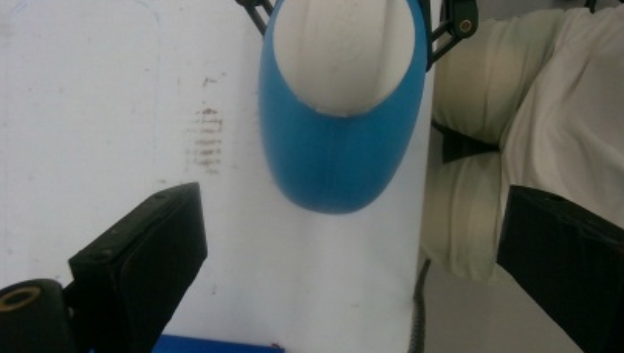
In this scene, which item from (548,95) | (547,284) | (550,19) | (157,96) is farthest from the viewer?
(550,19)

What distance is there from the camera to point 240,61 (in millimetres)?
366

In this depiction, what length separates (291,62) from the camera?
0.080 metres

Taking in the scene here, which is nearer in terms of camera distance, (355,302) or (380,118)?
(380,118)

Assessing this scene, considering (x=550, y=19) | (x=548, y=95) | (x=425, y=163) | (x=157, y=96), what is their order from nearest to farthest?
(x=425, y=163)
(x=157, y=96)
(x=548, y=95)
(x=550, y=19)

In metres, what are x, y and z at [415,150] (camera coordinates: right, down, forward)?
(0.110, -0.027, 0.355)

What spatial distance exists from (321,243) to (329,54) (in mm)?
310

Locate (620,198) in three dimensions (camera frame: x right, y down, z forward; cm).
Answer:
(30.5, 2.2, 32.5)

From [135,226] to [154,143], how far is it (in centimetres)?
34.2

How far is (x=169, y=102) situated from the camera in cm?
37.7

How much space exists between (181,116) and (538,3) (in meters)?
1.030

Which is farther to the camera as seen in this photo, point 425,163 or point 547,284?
point 425,163

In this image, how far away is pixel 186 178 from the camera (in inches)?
14.94

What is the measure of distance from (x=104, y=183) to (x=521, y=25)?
56.4 centimetres

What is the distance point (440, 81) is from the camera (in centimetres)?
47.7

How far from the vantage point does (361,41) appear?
0.075 m

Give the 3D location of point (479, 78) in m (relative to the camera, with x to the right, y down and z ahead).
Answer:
(0.228, -0.134, 0.451)

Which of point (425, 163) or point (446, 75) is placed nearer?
point (425, 163)

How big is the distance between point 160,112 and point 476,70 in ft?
1.330

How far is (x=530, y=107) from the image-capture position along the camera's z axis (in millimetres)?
422

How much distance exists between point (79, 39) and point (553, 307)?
18.91 inches

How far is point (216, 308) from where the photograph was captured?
385 mm

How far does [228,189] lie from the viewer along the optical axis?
1.232 feet
